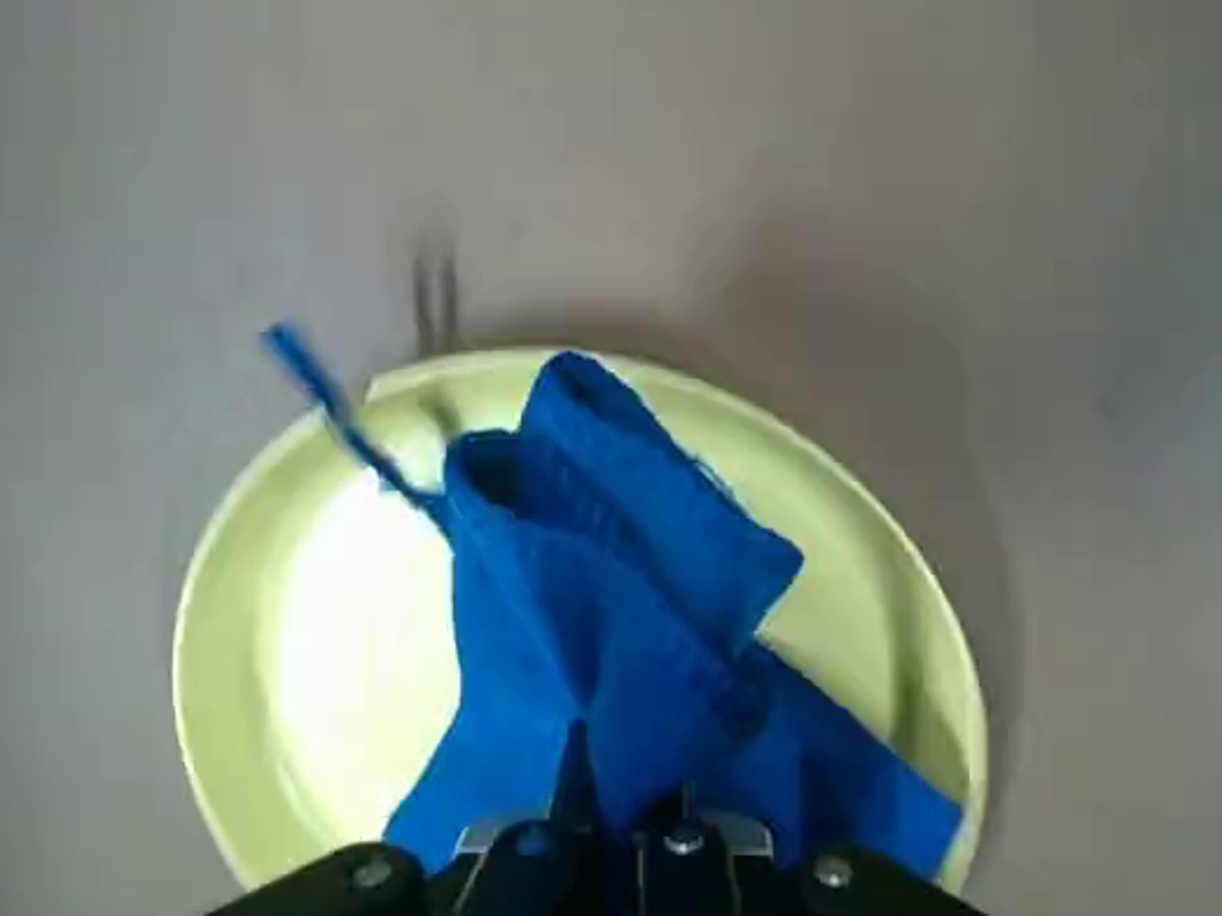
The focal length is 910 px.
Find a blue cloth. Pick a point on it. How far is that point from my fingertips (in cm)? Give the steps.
Where the fingertips would meet: pixel (633, 765), depth ≈ 15.6 cm
Blue cloth: pixel (615, 583), depth ≈ 12.7 cm
Forward = object depth - fingertip depth = 12.7 - 15.6 = -2.9 cm
Right of the fingertips ≈ -0.1 cm
Down from the fingertips ≈ -3.6 cm
Distance = √(forward² + right² + down²) = √((-2.9)² + (-0.1)² + (-3.6)²) = 4.6 cm
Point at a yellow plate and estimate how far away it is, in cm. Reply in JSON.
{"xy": [314, 671], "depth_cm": 22.3}
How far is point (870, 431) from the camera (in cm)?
19.6
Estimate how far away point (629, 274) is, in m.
0.19
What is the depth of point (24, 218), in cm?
20.3
